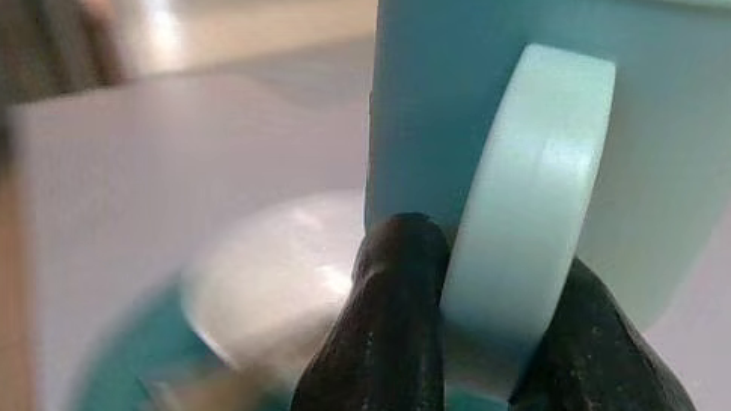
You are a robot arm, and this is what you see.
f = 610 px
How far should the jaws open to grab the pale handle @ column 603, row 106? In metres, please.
0.013
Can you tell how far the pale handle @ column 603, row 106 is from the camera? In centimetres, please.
7.4
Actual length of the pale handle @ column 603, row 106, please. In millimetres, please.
44
